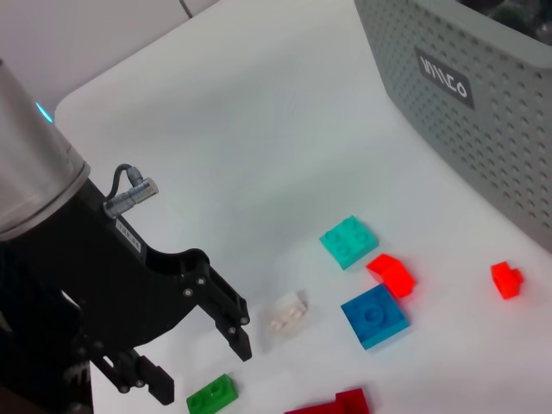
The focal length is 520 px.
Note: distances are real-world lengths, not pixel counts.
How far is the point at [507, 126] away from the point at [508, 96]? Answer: Around 2.0 centimetres.
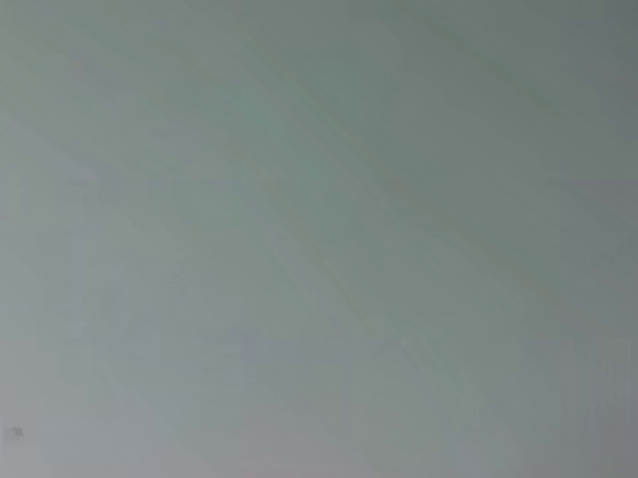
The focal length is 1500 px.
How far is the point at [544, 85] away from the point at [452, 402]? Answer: Around 5.0 centimetres.
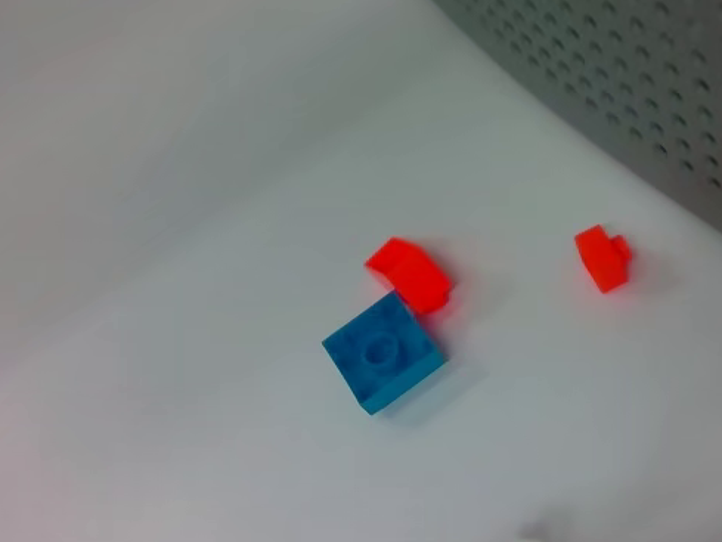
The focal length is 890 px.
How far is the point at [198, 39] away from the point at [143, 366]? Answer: Around 18.2 centimetres.
